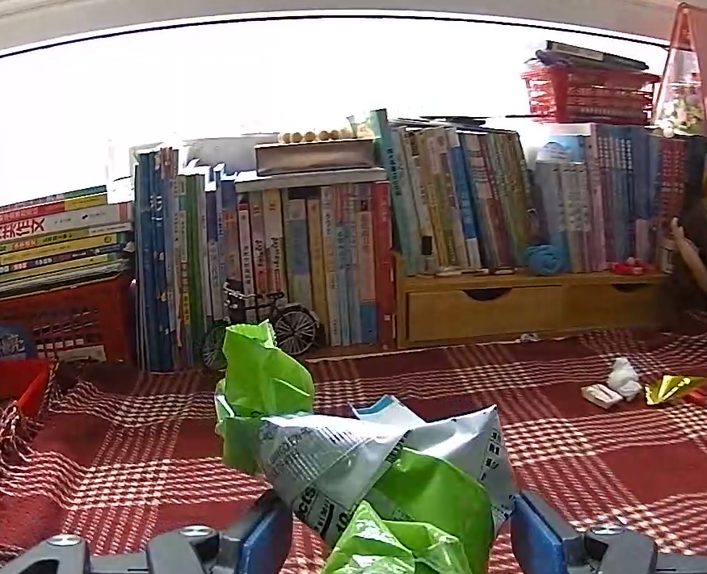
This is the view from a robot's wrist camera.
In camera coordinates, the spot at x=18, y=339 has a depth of 732 millimetres.
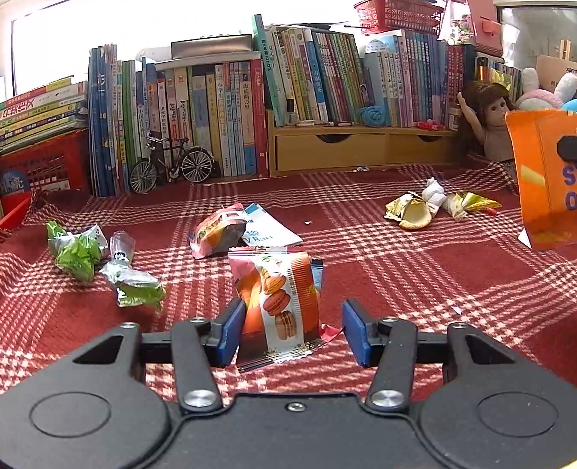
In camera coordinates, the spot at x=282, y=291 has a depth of 145 millimetres.
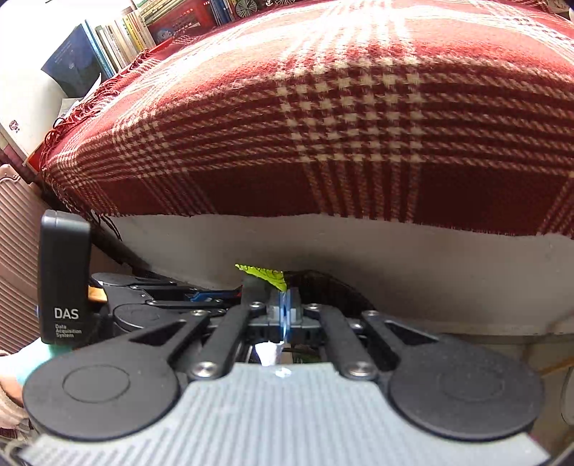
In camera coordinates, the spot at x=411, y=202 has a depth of 191 millimetres.
